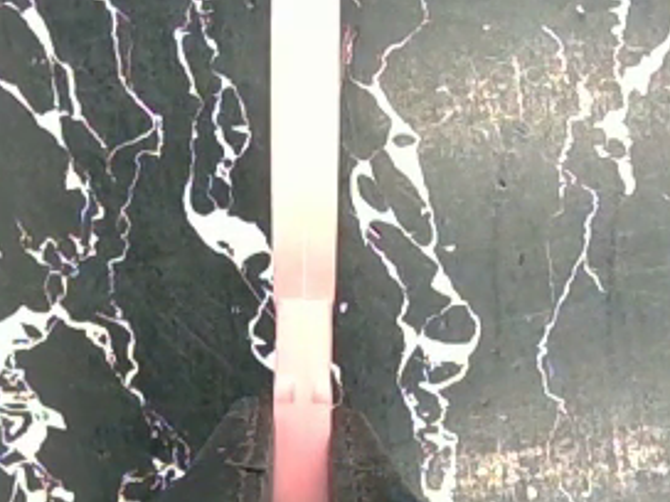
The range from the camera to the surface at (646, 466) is 31.0 cm.
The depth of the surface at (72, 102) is 32.1 cm.
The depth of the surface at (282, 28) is 13.5 cm.
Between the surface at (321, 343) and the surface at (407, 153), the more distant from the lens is the surface at (407, 153).
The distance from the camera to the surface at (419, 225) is 31.4 cm.
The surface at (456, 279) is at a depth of 31.3 cm.
